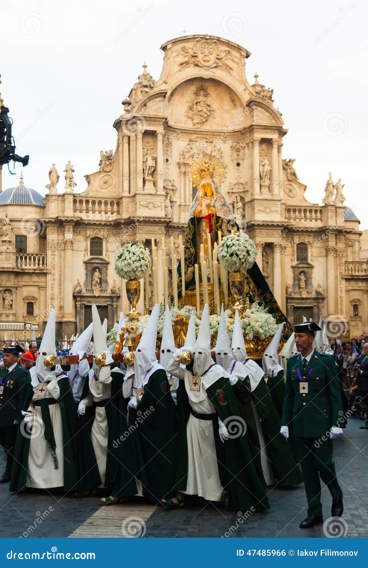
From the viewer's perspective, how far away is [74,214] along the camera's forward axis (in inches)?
1387

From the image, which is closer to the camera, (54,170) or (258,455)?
(258,455)

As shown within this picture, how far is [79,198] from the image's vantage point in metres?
35.7

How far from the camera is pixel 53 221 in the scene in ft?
115

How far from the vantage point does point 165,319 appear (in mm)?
8688

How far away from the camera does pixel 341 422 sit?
9070mm

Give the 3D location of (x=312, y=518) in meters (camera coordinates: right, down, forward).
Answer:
(1.45, 2.65, 6.48)

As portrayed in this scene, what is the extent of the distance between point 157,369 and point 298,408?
200cm

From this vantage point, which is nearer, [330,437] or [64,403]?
[330,437]

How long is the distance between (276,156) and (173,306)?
26.4m

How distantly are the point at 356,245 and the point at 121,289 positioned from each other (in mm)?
17302

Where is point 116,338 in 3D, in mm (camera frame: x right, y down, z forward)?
(-1438, 1164, 12133)

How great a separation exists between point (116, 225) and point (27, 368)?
2377cm

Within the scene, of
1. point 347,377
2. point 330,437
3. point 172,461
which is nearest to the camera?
point 330,437

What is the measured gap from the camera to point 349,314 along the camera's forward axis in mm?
38594

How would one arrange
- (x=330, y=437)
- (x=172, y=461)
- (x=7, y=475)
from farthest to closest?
(x=7, y=475), (x=172, y=461), (x=330, y=437)

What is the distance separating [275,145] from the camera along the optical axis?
124ft

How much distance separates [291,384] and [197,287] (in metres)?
5.14

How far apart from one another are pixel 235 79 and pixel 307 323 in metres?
34.6

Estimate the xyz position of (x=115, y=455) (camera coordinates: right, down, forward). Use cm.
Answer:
(-92, 233, 775)

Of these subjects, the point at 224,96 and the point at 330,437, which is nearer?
the point at 330,437

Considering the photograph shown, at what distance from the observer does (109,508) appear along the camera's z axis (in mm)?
7410

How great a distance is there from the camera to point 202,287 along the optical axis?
12891 mm
